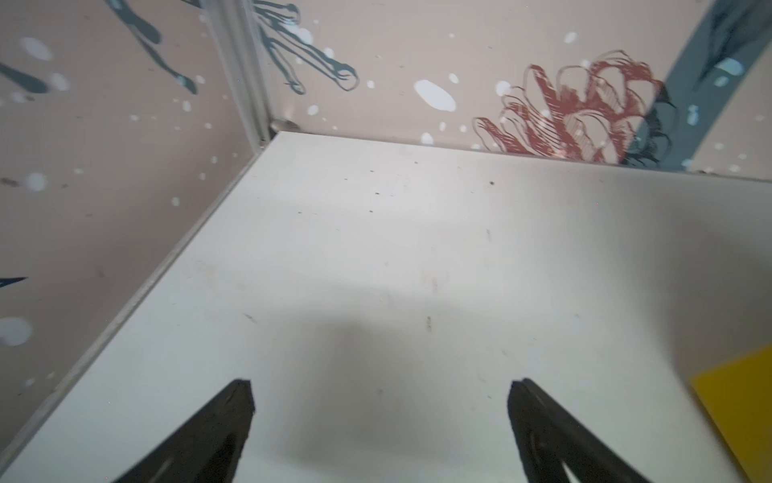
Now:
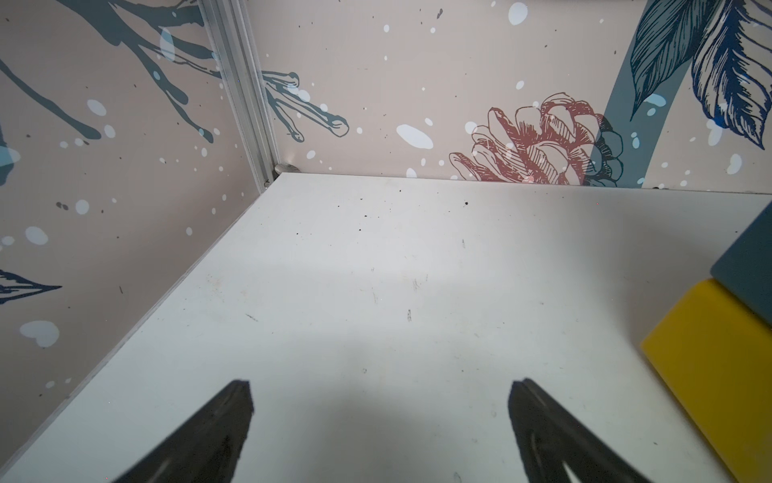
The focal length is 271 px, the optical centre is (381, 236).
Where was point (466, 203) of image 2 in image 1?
[491, 183]
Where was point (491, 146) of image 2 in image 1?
[523, 112]
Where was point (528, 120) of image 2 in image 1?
[572, 83]
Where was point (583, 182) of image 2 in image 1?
[621, 161]
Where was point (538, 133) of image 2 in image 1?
[581, 100]
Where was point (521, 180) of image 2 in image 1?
[552, 154]
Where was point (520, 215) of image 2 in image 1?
[552, 202]
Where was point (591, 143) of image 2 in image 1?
[641, 115]
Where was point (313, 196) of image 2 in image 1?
[316, 164]
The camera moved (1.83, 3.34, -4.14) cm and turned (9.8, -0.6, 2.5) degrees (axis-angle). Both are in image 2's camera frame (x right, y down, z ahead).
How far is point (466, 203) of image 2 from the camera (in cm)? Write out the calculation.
In image 1: (491, 183)
Lens distortion: small
Without the rotation = (491, 183) rotated by (-9.8, 0.6, -2.5) degrees = (491, 225)
Shift in x = 491 - 466 = 25 px
Pixels from centre = 491 - 381 = 110 px
Depth = (focal length * move right - pixels from centre * move ahead) / shift = (271 * 1.83 - 110 * (-4.14)) / 25 = (495.93 - (-455.4)) / 25 = 951.33 / 25 = 38.1 cm
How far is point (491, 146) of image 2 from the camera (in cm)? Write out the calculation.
In image 1: (523, 112)
Lens distortion: small, but non-square pixels can throw off triangulation
Depth: about 44.4 cm
